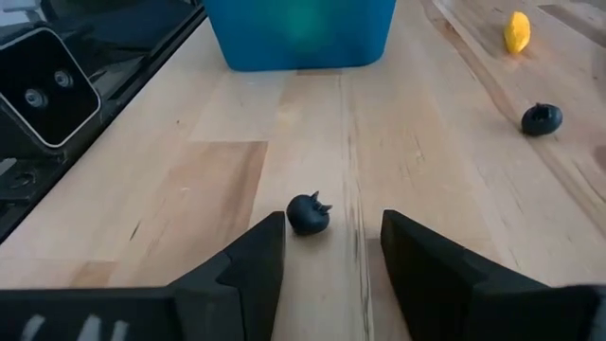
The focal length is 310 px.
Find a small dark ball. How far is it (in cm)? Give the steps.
Position in the image: (542, 119)
Opposite edges: (542, 104), (542, 134)
Apparent size = 134 - 104 = 30 px
True size ~ 1.4 cm
Distance from the camera = focal length * true size / apparent size = 310 * 1.4 / 30 = 14.5 cm
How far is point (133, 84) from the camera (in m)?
0.202
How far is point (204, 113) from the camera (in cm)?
17.8
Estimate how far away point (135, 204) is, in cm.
12.9
